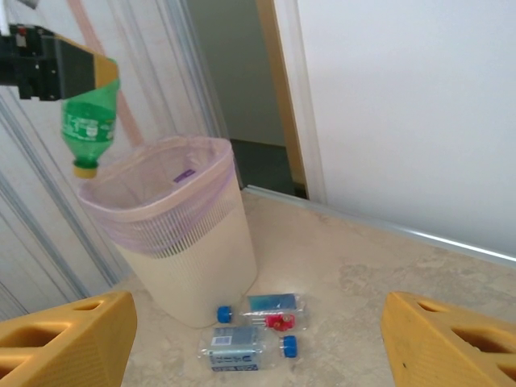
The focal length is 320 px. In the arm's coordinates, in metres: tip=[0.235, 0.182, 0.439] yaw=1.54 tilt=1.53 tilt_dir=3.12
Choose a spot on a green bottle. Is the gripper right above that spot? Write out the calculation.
Green bottle: at (89, 129)
Where the gripper would land: below the picture
Gap right in the picture ~ -0.209 m
Gap up in the picture ~ 0.301 m
Picture right, in the arm's axes = (cos(yaw), sin(yaw)) = (cos(1.54), sin(1.54)) = (0.031, 1.000)
Picture up, in the arm's axes = (-sin(yaw), cos(yaw)) = (-1.000, 0.031)
Move = gap right * picture right + gap up * picture up = -0.209 * (0.031, 1.000) + 0.301 * (-1.000, 0.031) = (-0.307, -0.200) m
Goal = tip + move = (0.235, 0.182) + (-0.307, -0.200) = (-0.072, -0.018) m
Distance to move = sqrt((-0.307)**2 + (-0.200)**2) = 0.366 m
Lined up (within 0.02 m)? 0.366 >= 0.02, so no
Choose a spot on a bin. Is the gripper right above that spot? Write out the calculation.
Bin: at (193, 258)
Where the gripper would land: below the picture
Gap right in the picture ~ -0.168 m
Gap up in the picture ~ 0.338 m
Picture right, in the arm's axes = (cos(yaw), sin(yaw)) = (cos(1.54), sin(1.54)) = (0.031, 1.000)
Picture up, in the arm's axes = (-sin(yaw), cos(yaw)) = (-1.000, 0.031)
Move = gap right * picture right + gap up * picture up = -0.168 * (0.031, 1.000) + 0.338 * (-1.000, 0.031) = (-0.343, -0.158) m
Goal = tip + move = (0.235, 0.182) + (-0.343, -0.158) = (-0.108, 0.024) m
Distance to move = sqrt((-0.343)**2 + (-0.158)**2) = 0.378 m
Lined up (within 0.02 m)? 0.378 >= 0.02, so no
